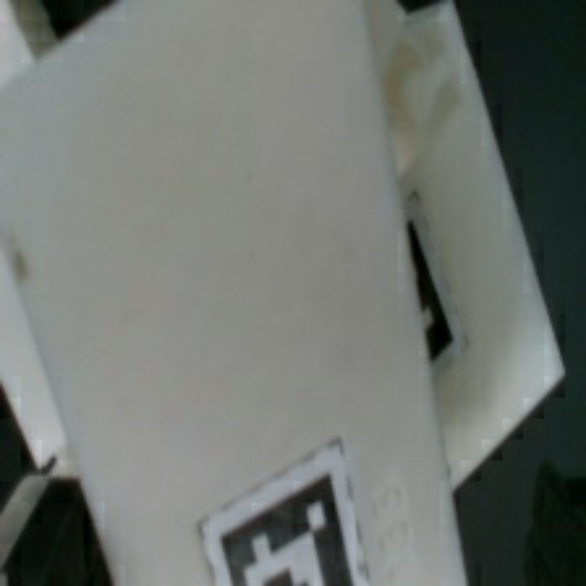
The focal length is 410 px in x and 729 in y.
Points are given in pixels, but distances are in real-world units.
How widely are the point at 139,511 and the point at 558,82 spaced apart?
0.782 ft

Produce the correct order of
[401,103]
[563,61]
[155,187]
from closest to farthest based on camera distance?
[155,187] < [401,103] < [563,61]

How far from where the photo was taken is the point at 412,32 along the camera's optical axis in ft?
0.305

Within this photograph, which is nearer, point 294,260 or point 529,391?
point 294,260

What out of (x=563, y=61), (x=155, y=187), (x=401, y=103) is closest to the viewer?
(x=155, y=187)

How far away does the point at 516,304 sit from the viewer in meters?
0.098

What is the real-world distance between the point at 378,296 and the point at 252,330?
0.020 meters

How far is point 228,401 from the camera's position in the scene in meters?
0.066

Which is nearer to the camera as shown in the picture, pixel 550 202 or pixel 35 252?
pixel 35 252

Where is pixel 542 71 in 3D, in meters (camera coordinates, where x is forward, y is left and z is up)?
(0.219, -0.130, 0.065)

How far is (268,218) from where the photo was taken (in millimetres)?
61

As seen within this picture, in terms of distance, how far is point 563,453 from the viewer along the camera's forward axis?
0.253 m

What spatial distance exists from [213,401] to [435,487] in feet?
0.123

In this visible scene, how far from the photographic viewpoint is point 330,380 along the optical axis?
65 mm

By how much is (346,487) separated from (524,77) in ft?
0.676

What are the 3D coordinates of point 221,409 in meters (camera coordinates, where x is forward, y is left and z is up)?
(0.066, 0.012, -0.011)

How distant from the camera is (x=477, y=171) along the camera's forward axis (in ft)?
0.307

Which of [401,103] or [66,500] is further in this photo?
[401,103]

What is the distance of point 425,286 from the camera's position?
97mm

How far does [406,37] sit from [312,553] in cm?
6.5

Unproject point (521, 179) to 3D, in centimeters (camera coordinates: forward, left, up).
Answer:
(23.0, -12.4, 3.4)

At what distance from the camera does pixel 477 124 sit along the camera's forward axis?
3.64 inches
